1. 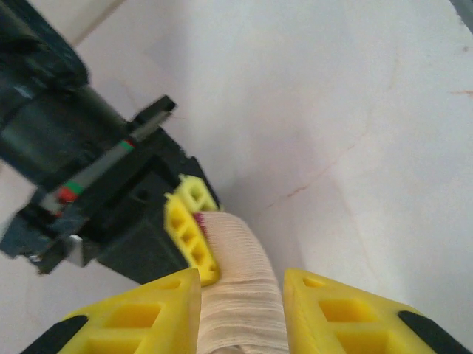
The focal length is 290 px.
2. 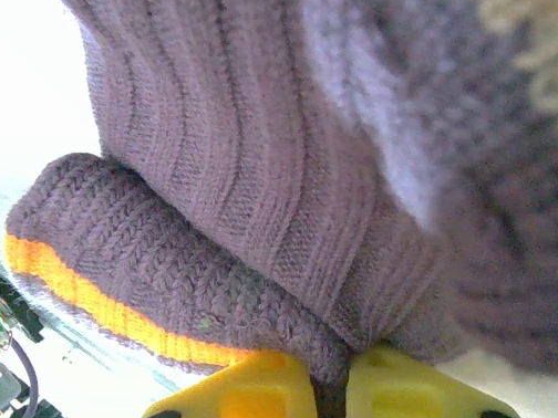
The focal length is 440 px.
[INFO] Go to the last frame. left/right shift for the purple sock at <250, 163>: 12 mm left
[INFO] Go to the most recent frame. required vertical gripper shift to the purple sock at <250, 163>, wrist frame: 49 mm up
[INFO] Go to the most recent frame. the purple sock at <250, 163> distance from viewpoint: 65 mm
